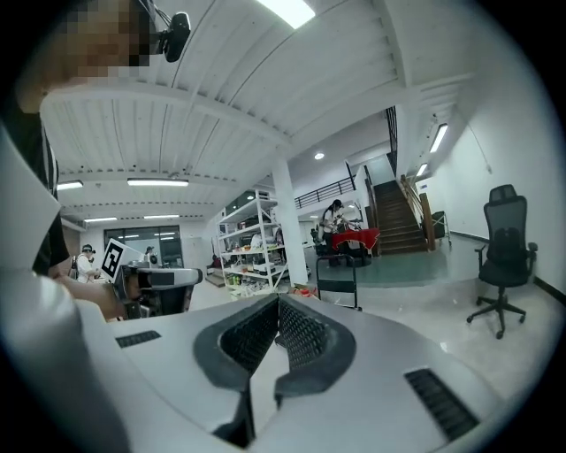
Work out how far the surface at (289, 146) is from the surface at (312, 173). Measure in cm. 708.7cm
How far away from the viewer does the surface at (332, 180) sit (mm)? 7698mm
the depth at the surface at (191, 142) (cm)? 173.0cm
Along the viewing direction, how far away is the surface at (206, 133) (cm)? 164.2cm
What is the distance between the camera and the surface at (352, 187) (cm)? 698.6cm
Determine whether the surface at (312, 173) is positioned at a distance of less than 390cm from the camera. No
